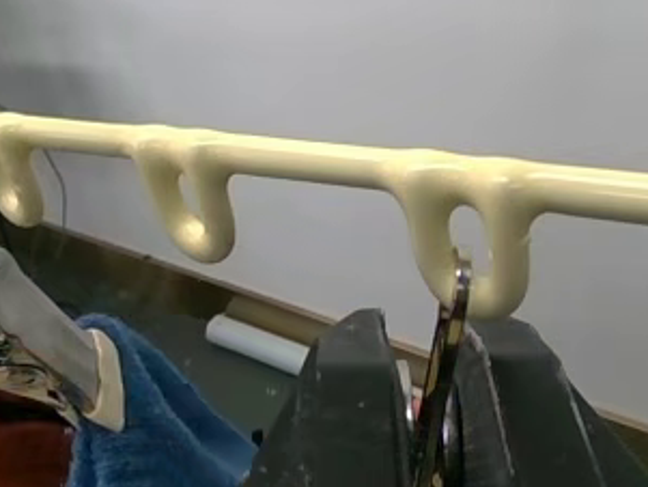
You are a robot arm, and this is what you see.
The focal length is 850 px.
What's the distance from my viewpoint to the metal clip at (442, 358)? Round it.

I'd estimate 9 cm.

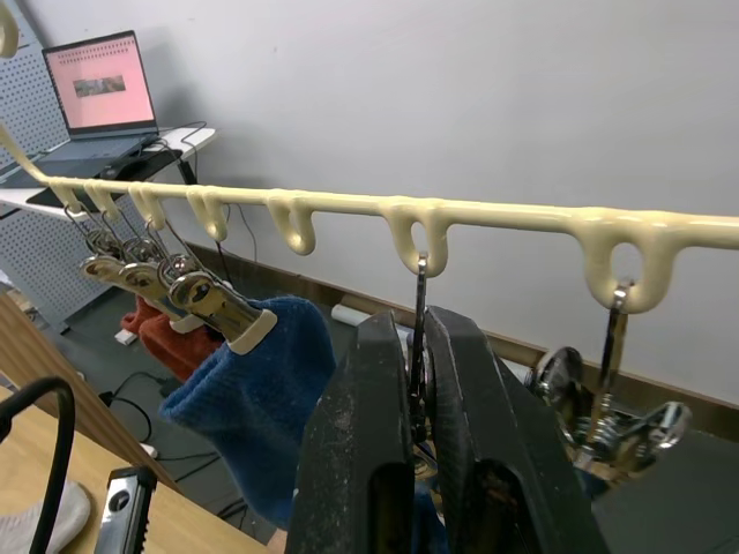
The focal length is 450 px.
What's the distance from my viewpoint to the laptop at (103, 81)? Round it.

I'd estimate 110 cm.

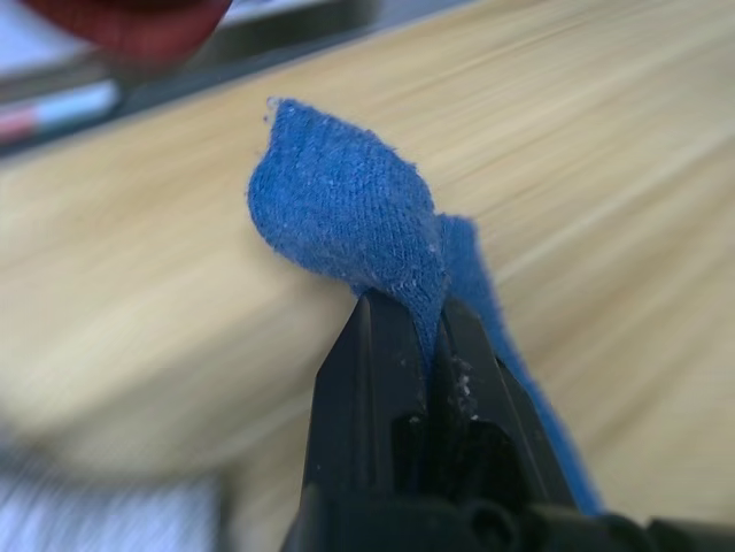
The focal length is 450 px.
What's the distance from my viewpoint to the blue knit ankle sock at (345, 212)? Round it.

I'd estimate 9 cm.

